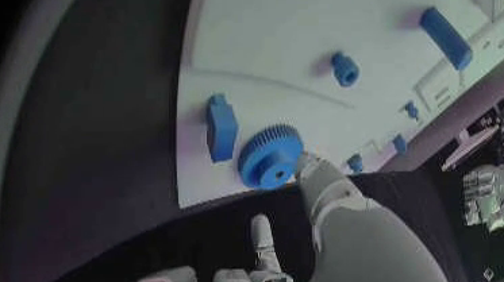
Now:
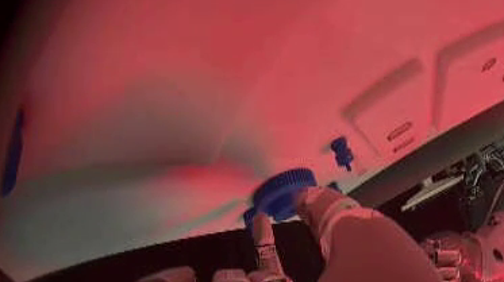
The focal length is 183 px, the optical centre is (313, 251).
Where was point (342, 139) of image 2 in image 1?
[411, 102]
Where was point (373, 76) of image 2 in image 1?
[429, 67]
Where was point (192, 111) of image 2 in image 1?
[368, 85]
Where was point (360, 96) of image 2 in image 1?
[423, 77]
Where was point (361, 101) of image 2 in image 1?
[423, 80]
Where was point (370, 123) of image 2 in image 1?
[427, 90]
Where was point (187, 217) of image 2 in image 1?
[323, 156]
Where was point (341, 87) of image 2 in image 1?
[416, 74]
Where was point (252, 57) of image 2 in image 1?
[395, 66]
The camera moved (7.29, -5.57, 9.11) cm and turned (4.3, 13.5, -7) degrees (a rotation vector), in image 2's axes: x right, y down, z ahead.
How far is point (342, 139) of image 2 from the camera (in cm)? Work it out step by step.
Match in image 1: (411, 102)
Lens distortion: too large to triangulate
Depth ≈ 12.8 cm
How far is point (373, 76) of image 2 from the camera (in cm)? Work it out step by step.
Match in image 1: (429, 67)
Lens distortion: too large to triangulate
Depth ≈ 7.6 cm
